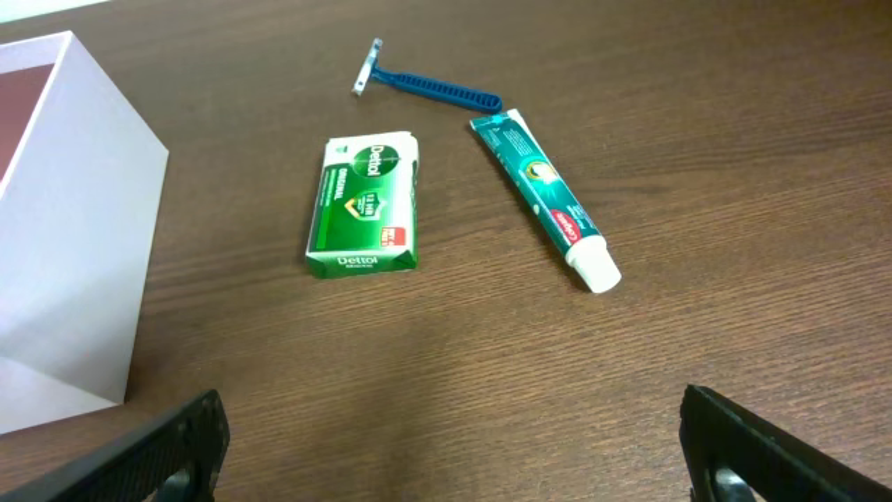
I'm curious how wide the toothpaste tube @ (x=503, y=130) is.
23 mm
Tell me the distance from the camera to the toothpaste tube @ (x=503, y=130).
293 mm
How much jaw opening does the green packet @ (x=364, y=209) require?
55 mm
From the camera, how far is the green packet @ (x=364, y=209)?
247 mm
